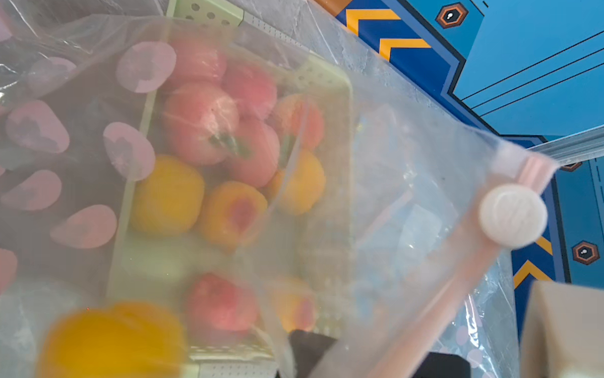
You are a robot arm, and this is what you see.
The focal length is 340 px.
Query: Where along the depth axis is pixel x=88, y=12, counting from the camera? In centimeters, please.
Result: Approximately 31.9 cm.
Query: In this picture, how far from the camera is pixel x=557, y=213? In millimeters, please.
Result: Roughly 763 mm from the viewpoint.
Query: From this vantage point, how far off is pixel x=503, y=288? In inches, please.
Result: Close to 26.7 in.
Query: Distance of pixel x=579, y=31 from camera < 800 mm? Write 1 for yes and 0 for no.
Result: 1
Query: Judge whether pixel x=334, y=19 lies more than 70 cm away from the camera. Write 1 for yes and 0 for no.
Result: 0
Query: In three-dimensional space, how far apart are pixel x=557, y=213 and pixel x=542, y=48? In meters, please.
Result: 0.370 m or so.
